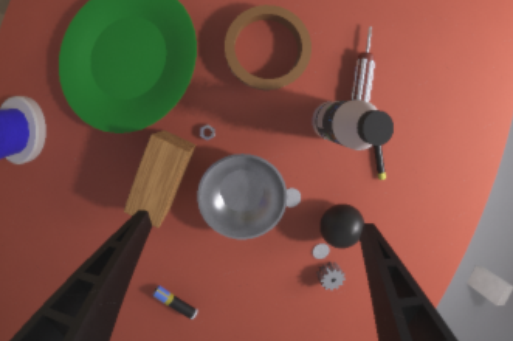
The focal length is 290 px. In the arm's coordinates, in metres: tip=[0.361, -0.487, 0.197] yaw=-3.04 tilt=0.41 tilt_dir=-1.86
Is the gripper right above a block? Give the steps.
Block: at (158, 175)
Where the gripper would land: (240, 155)
Gap right in the image ≈ -0.083 m
Gap up in the image ≈ -0.020 m
Image right, in the arm's axes = (cos(yaw), sin(yaw)) = (cos(-3.04), sin(-3.04)) = (-0.995, -0.101)
Image up, in the arm's axes = (-sin(yaw), cos(yaw)) = (0.101, -0.995)
Move = gap right * image right + gap up * image up = -0.083 * (-0.995, -0.101) + (-0.020) * (0.101, -0.995) = (0.081, 0.028) m
Target = tip + move = (0.361, -0.487) + (0.081, 0.028) = (0.442, -0.459) m
Distance to move = sqrt(0.081^2 + 0.028^2) = 0.086 m
Lined up (within 0.02 m)? 0.086 >= 0.02, so no
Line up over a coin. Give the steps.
Coin: at (293, 197)
Where the gripper would land: (240, 155)
Gap right in the image ≈ 0.069 m
Gap up in the image ≈ -0.057 m
Image right, in the arm's axes = (cos(yaw), sin(yaw)) = (cos(-3.04), sin(-3.04)) = (-0.995, -0.101)
Image up, in the arm's axes = (-sin(yaw), cos(yaw)) = (0.101, -0.995)
Move = gap right * image right + gap up * image up = 0.069 * (-0.995, -0.101) + (-0.057) * (0.101, -0.995) = (-0.074, 0.050) m
Target = tip + move = (0.361, -0.487) + (-0.074, 0.050) = (0.287, -0.437) m
Distance to move = sqrt((-0.074)^2 + 0.050^2) = 0.089 m
Lined up to begin with (within 0.02 m)? 0.089 >= 0.02, so no
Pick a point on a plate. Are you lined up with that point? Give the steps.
Plate: at (127, 58)
Where the gripper would land: (240, 155)
Gap right in the image ≈ -0.141 m
Gap up in the image ≈ 0.107 m
Image right, in the arm's axes = (cos(yaw), sin(yaw)) = (cos(-3.04), sin(-3.04)) = (-0.995, -0.101)
Image up, in the arm's axes = (-sin(yaw), cos(yaw)) = (0.101, -0.995)
Move = gap right * image right + gap up * image up = -0.141 * (-0.995, -0.101) + 0.107 * (0.101, -0.995) = (0.151, -0.092) m
Target = tip + move = (0.361, -0.487) + (0.151, -0.092) = (0.512, -0.579) m
Distance to move = sqrt(0.151^2 + (-0.092)^2) = 0.177 m
Lined up (within 0.02 m)? 0.177 >= 0.02, so no
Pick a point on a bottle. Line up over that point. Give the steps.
Bottle: at (352, 124)
Where the gripper would land: (240, 155)
Gap right in the image ≈ 0.095 m
Gap up in the image ≈ 0.041 m
Image right, in the arm's axes = (cos(yaw), sin(yaw)) = (cos(-3.04), sin(-3.04)) = (-0.995, -0.101)
Image up, in the arm's axes = (-sin(yaw), cos(yaw)) = (0.101, -0.995)
Move = gap right * image right + gap up * image up = 0.095 * (-0.995, -0.101) + 0.041 * (0.101, -0.995) = (-0.090, -0.050) m
Target = tip + move = (0.361, -0.487) + (-0.090, -0.050) = (0.271, -0.537) m
Distance to move = sqrt((-0.090)^2 + (-0.050)^2) = 0.103 m
Lined up to begin with (within 0.02 m)? 0.103 >= 0.02, so no
